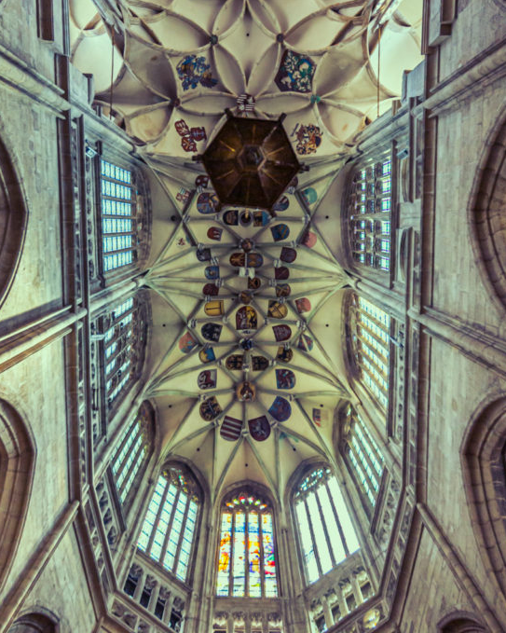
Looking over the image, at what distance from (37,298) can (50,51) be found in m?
4.38

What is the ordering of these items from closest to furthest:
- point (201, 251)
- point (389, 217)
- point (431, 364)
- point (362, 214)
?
point (431, 364)
point (389, 217)
point (362, 214)
point (201, 251)

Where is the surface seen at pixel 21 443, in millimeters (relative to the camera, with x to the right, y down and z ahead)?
(-3637, 1994, 9135)

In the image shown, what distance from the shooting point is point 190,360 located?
70.4 feet

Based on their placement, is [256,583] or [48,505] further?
[256,583]

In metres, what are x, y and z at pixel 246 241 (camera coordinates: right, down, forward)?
(-0.24, -2.64, 21.80)

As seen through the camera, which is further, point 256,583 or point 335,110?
point 335,110

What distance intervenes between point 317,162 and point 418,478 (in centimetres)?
1184

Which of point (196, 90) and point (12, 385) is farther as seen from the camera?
point (196, 90)

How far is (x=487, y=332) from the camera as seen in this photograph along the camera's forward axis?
8585mm

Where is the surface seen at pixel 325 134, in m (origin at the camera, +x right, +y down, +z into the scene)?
(2.33, -5.78, 19.86)

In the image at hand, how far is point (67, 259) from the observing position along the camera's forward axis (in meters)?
11.1

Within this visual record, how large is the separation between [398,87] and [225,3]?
5696 mm

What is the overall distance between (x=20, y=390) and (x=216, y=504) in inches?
499

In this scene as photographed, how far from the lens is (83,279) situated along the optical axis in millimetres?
11796

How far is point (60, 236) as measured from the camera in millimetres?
10959

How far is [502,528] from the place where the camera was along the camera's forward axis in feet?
27.8

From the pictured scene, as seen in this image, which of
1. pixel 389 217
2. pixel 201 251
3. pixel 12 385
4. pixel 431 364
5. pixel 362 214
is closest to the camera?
pixel 12 385

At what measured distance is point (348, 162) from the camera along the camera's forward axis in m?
19.2

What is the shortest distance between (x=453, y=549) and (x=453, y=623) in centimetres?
129

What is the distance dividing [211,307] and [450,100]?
42.9 feet

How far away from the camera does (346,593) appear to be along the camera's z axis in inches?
572

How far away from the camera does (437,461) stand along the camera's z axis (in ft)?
34.2
